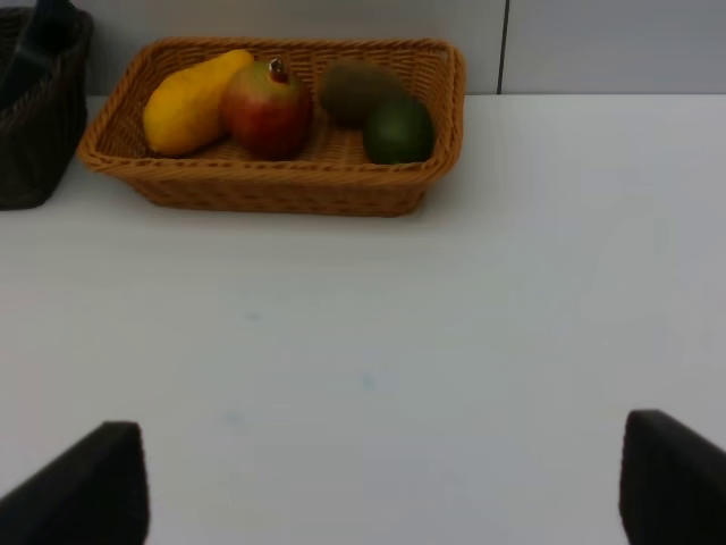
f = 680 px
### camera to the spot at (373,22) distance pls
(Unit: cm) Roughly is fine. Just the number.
64

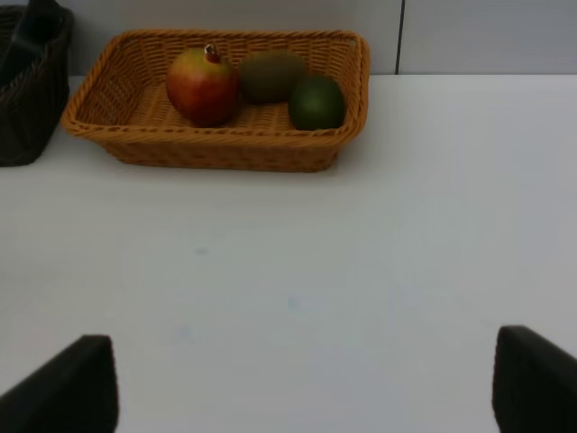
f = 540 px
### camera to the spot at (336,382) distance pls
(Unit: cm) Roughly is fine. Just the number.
40

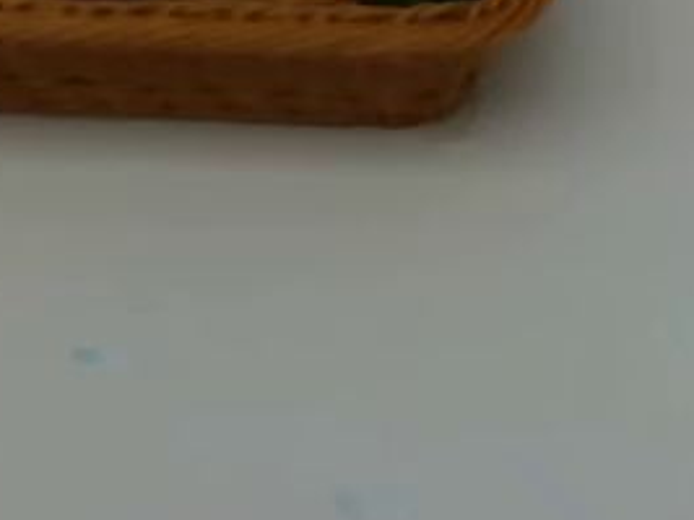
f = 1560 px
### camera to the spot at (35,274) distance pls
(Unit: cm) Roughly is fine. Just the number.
52

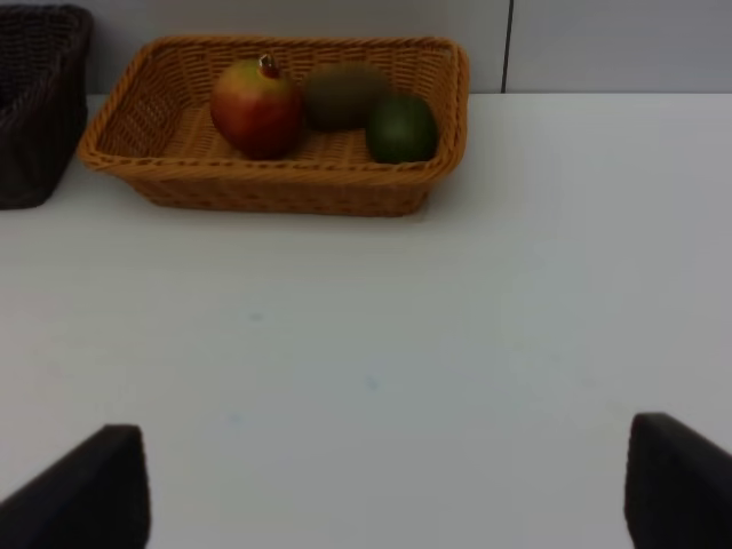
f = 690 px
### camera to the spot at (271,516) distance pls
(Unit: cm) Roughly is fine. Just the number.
39

